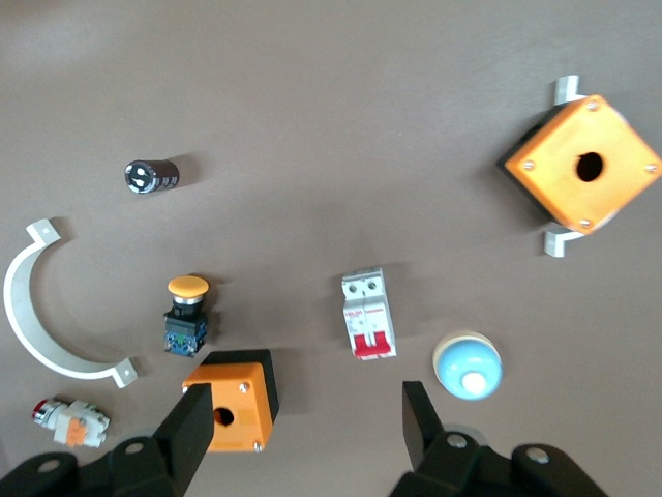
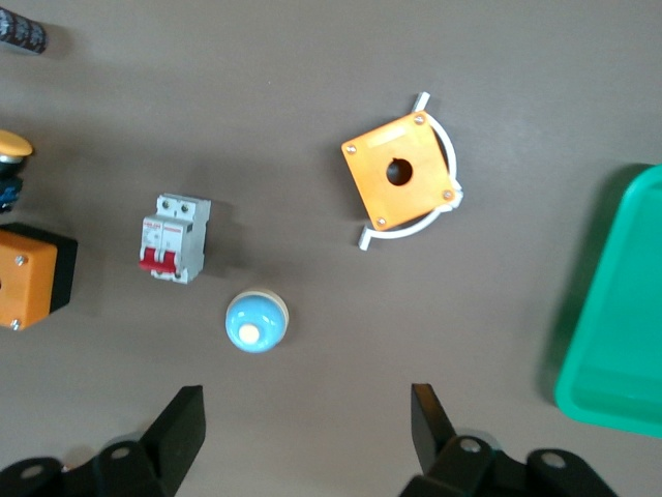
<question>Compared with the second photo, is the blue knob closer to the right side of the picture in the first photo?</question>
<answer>yes</answer>
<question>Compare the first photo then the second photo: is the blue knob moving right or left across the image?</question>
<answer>left</answer>
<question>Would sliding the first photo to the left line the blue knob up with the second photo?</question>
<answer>yes</answer>
